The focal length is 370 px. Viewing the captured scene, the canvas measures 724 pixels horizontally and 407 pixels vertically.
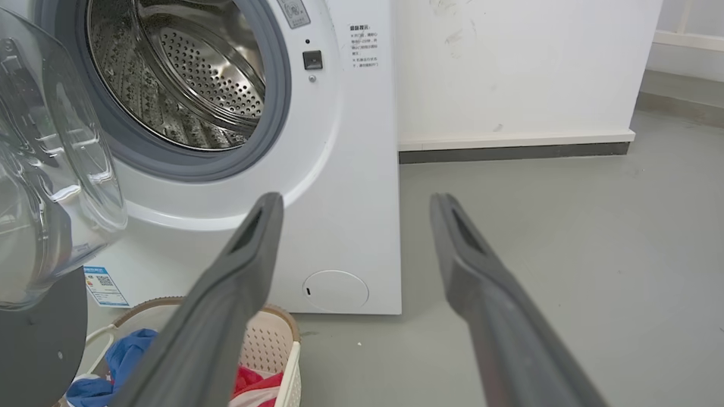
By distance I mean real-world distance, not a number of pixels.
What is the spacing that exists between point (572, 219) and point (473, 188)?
250mm

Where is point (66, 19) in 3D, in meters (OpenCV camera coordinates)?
(-0.387, -0.240, 0.454)

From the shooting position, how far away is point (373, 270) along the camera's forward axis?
619mm

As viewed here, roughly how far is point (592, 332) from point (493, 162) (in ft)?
1.919

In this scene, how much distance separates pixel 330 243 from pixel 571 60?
0.819 m

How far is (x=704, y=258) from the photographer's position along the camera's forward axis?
75.7cm

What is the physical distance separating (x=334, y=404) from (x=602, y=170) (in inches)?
36.29

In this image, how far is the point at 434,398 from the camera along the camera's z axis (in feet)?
1.947

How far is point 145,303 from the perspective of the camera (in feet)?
1.916

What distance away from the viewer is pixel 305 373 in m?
0.640

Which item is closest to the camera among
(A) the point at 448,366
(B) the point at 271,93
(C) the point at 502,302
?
(C) the point at 502,302

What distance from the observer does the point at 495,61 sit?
0.976 meters

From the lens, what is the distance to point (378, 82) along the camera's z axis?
1.413 ft

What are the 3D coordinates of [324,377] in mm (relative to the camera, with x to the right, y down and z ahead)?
(-64, 287, 633)

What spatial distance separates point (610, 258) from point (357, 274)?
54.2 centimetres

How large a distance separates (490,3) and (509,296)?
1001 millimetres

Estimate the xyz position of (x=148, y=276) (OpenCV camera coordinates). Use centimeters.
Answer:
(-38.9, 13.3, 67.2)

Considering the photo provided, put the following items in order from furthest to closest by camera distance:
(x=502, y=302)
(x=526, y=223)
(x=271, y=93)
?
(x=526, y=223) → (x=271, y=93) → (x=502, y=302)

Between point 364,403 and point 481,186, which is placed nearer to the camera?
point 364,403

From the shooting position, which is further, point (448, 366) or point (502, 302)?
point (448, 366)

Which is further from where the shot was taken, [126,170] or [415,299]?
[415,299]

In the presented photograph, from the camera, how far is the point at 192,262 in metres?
0.637

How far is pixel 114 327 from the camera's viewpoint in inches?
21.66
